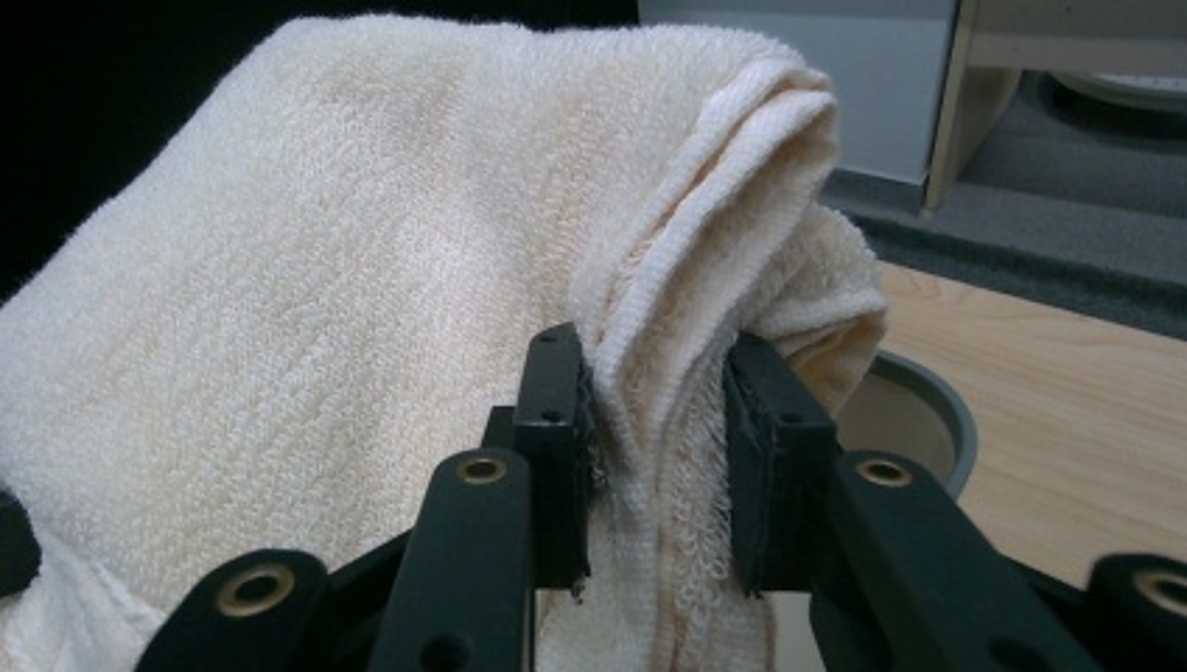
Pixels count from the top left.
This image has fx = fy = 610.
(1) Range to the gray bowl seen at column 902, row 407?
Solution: 9.5 inches or so.
